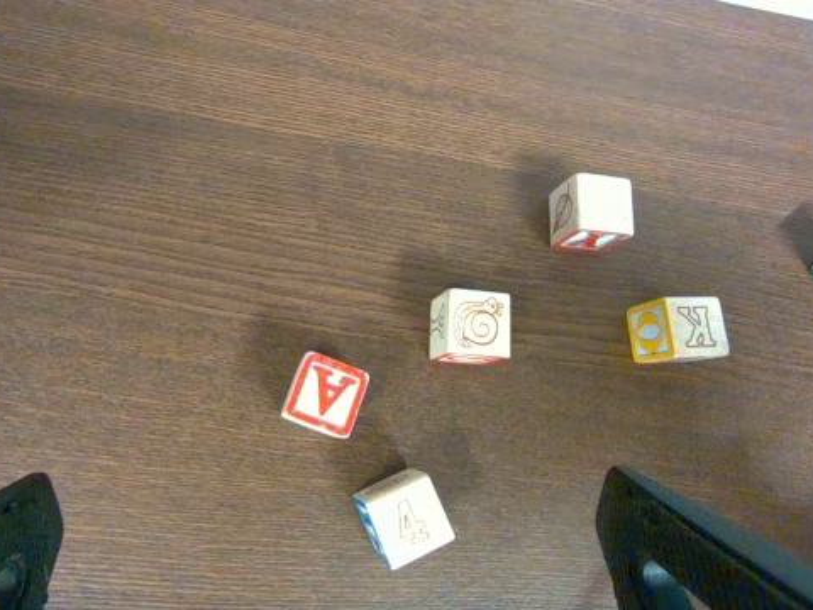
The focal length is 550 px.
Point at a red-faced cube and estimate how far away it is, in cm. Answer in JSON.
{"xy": [326, 395], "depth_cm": 24.2}
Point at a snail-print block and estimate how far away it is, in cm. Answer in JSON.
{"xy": [470, 312], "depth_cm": 25.9}
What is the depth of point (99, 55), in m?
0.30
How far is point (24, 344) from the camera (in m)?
0.26
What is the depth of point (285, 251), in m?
0.29
